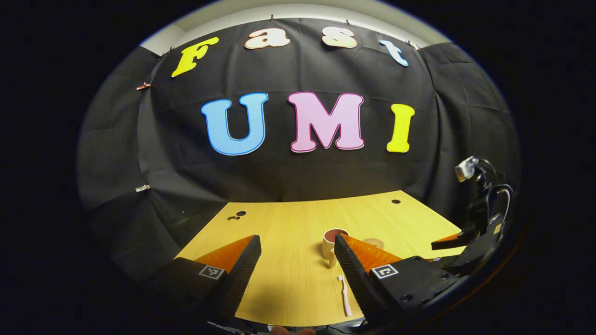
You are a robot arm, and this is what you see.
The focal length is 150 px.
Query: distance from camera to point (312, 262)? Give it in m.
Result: 0.378 m
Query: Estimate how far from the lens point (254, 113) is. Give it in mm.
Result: 593 mm
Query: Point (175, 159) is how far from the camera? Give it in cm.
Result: 59.8 cm
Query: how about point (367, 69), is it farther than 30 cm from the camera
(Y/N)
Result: Y
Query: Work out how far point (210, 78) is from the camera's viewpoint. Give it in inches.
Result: 19.3 in
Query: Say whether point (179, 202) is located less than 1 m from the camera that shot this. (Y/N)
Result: Y
